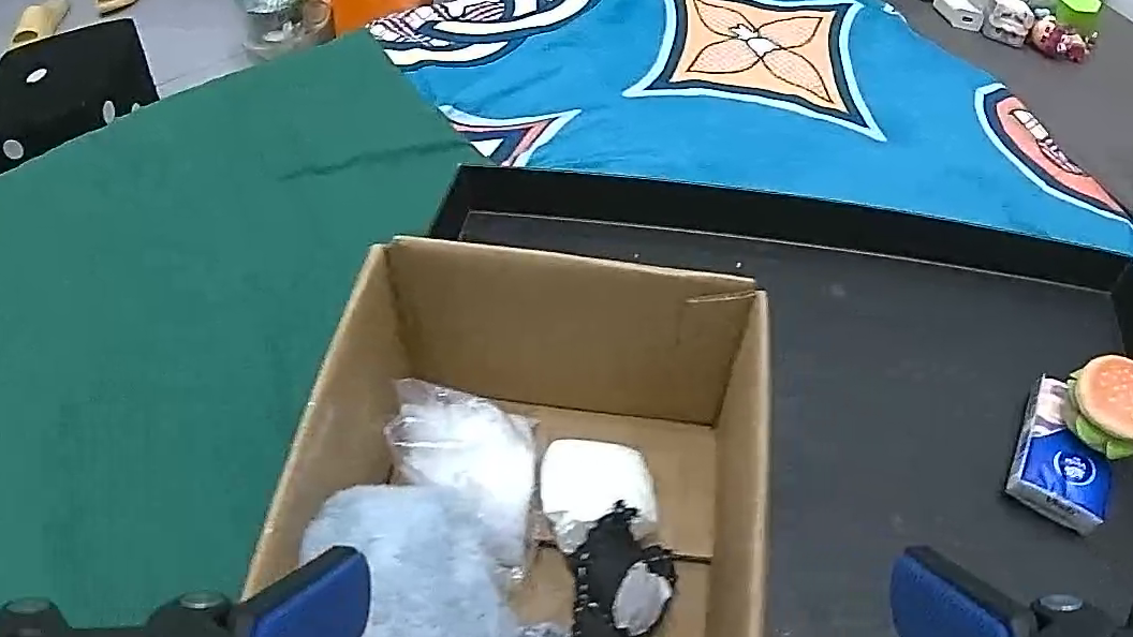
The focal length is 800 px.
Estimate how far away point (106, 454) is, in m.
0.363
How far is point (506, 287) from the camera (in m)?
0.321
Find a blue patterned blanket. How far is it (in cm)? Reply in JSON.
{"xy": [750, 76], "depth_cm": 57.6}
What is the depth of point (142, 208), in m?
0.470
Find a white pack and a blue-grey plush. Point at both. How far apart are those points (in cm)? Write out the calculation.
White pack: pixel (600, 489), depth ≈ 31.6 cm
Blue-grey plush: pixel (415, 612), depth ≈ 23.1 cm
Difference in the image plane ≈ 6.0 cm
Depth difference = 31.6 - 23.1 = 8.5 cm
Total distance = sqrt(difference in the image plane^2 + depth difference^2) = sqrt(6.0^2 + 8.5^2) = 10.4 cm
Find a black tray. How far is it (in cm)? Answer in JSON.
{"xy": [920, 357], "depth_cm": 41.8}
